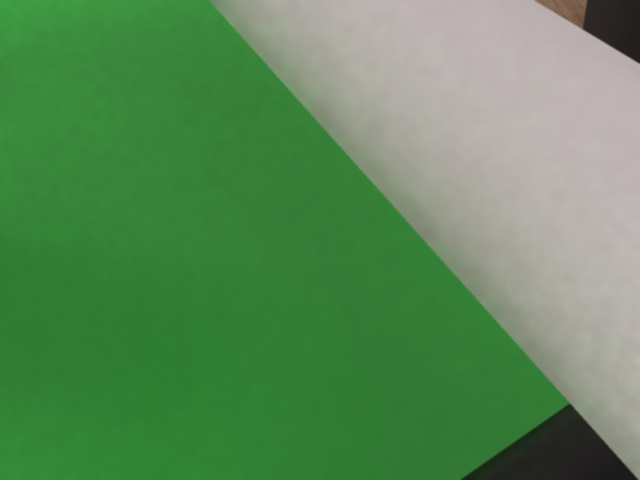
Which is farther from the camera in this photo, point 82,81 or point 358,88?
point 82,81

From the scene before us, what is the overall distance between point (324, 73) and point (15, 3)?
623 mm

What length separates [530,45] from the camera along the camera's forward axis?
0.207 metres

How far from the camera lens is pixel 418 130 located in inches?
8.38

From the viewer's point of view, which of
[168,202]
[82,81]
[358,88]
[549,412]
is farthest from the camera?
[82,81]

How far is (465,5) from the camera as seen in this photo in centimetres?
22.6

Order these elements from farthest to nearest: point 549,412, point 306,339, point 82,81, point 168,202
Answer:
point 82,81 → point 168,202 → point 306,339 → point 549,412

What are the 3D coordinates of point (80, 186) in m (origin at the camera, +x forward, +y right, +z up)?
(0.605, -0.144, 0.032)

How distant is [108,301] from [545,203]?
378mm

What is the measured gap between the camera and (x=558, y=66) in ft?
0.651

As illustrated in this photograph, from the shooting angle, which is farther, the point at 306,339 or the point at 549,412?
the point at 306,339

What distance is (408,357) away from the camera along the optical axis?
48.6 centimetres

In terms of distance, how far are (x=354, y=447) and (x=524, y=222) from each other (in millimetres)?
280

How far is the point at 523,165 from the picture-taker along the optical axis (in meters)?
0.186

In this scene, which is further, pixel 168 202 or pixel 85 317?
pixel 168 202

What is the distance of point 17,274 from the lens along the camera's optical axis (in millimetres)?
543

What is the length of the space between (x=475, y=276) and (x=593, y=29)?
229.8cm

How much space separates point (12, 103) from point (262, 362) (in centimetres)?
30.9

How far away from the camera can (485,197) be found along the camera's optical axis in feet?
0.626

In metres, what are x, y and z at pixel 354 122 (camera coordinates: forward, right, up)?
(0.240, 0.008, 0.028)

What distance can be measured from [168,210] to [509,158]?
1.358ft

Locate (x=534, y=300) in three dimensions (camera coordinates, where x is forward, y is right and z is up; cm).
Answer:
(17.9, 3.8, -1.1)

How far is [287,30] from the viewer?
0.274 meters
